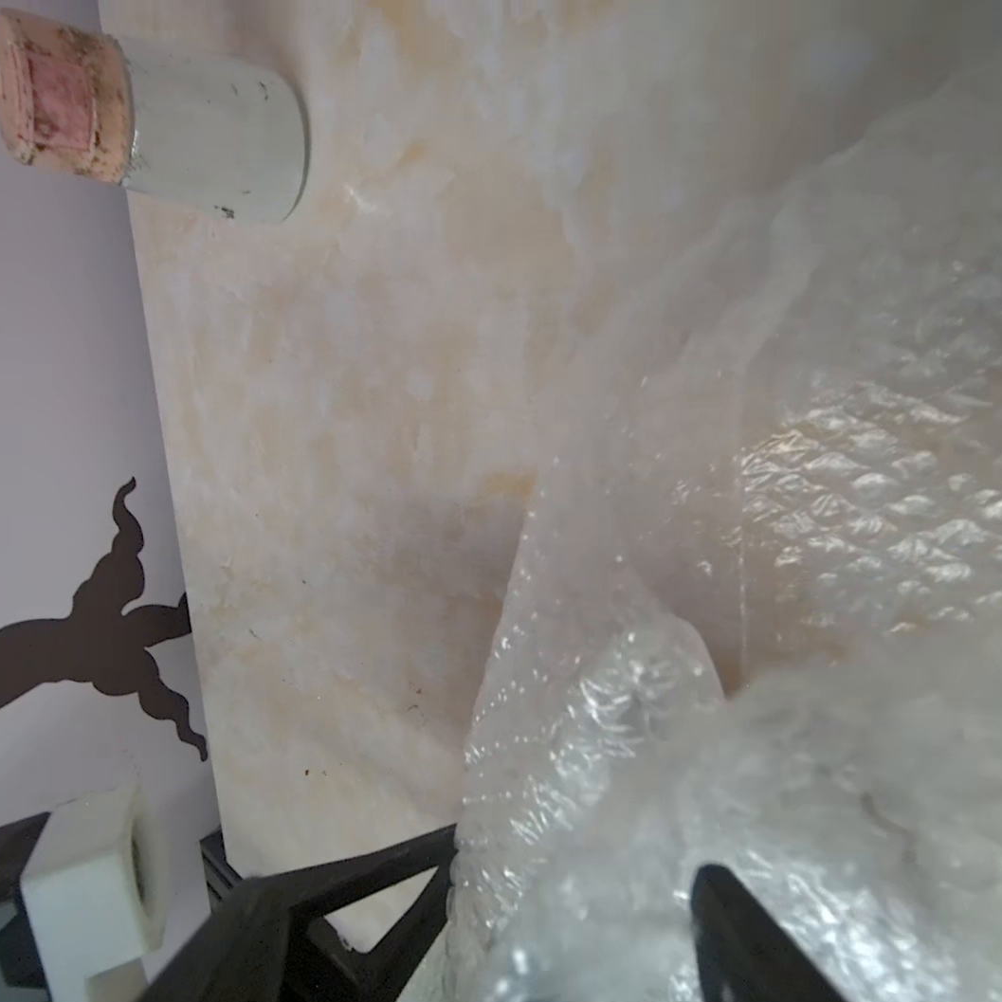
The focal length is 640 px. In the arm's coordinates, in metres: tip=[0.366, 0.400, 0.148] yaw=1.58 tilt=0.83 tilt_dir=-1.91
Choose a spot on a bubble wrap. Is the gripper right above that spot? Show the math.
Bubble wrap: at (977, 476)
Spot straight below the gripper: (812, 671)
Offset right in the picture ≈ 0.032 m
Offset up in the picture ≈ 0.055 m
Picture right, in the arm's axes = (cos(yaw), sin(yaw)) = (cos(1.58), sin(1.58)) = (-0.009, 1.000)
Picture up, in the arm's axes = (-sin(yaw), cos(yaw)) = (-1.000, -0.009)
Move = offset right × picture right + offset up × picture up = 0.032 × (-0.009, 1.000) + 0.055 × (-1.000, -0.009) = (-0.055, 0.032) m
Goal = tip + move = (0.366, 0.400) + (-0.055, 0.032) = (0.311, 0.432) m
Distance to move = √((-0.055)² + 0.032²) = 0.064 m
Lined up (within 0.02 m)? 0.064 ≥ 0.02, so no
